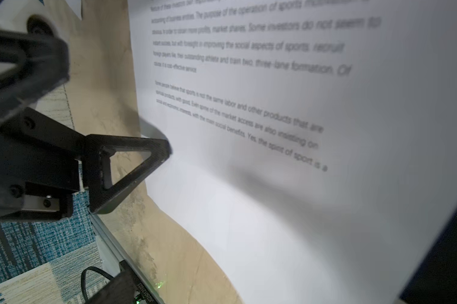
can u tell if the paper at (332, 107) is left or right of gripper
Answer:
Right.
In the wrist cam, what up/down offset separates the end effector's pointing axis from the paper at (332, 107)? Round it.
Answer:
Up by 0.07 metres.
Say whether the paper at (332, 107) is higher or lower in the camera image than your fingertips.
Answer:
Higher.
